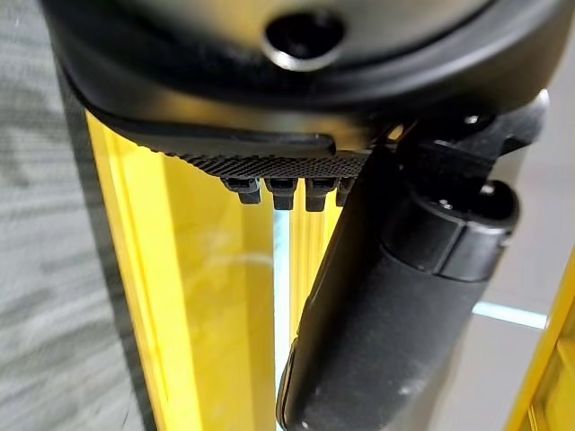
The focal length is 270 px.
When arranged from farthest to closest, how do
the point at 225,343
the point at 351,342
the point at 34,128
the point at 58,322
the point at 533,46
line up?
1. the point at 225,343
2. the point at 58,322
3. the point at 34,128
4. the point at 351,342
5. the point at 533,46

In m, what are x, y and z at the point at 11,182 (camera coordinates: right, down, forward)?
(-0.568, -0.086, 0.525)

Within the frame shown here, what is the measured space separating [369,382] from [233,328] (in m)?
0.903

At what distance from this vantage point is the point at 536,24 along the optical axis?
41 millimetres

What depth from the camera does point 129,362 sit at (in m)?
0.821

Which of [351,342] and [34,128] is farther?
[34,128]

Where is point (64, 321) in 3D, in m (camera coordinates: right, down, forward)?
(-0.571, 0.229, 0.652)

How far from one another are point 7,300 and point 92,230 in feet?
0.679

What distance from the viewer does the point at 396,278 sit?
67 mm

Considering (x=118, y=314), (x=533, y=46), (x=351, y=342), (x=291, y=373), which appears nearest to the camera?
(x=533, y=46)

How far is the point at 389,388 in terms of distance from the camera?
8.0 cm

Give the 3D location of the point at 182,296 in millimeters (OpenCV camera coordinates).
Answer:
(-297, 176, 683)

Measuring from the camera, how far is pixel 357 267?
70 mm

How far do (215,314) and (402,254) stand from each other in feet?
2.732

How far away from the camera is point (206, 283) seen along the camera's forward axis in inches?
29.22

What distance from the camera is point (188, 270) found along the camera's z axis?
67.9 cm

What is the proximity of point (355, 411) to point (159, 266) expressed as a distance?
2.016ft

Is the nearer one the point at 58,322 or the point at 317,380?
the point at 317,380

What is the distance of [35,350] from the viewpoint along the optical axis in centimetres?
61.1

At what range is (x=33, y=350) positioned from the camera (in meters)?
0.607

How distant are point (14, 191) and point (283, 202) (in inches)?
26.83

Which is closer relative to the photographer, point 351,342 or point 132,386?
point 351,342

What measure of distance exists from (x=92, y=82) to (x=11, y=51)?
28.14 inches
